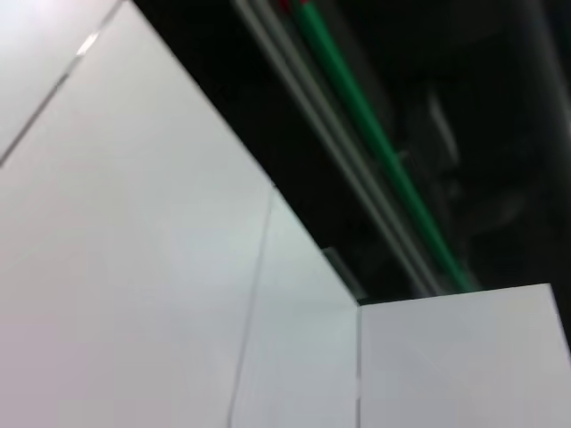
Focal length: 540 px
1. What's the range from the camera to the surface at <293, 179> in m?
2.82m.
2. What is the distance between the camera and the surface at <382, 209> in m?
2.81m.
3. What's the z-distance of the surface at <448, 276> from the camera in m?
3.11m.
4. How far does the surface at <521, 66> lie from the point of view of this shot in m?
2.62m.
